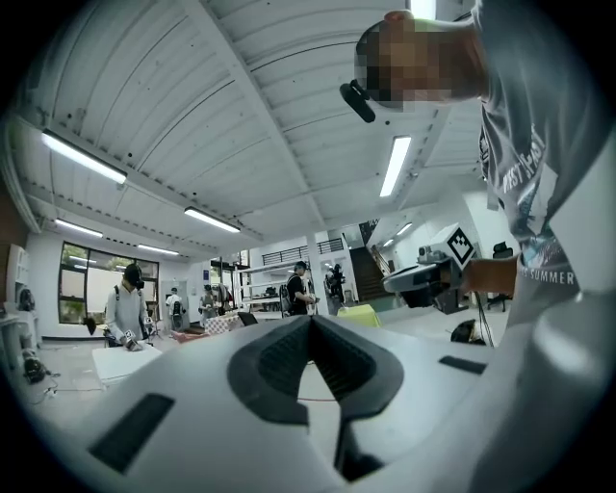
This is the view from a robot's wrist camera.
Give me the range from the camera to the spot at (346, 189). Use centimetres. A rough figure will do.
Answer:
The depth is 249 cm.
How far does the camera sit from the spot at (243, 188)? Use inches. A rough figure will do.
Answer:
Maybe 81 in.
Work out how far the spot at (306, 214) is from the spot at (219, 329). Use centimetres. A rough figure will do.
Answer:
About 298 cm apart.
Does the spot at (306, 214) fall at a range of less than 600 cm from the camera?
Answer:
Yes.
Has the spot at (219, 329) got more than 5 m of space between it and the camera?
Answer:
No.
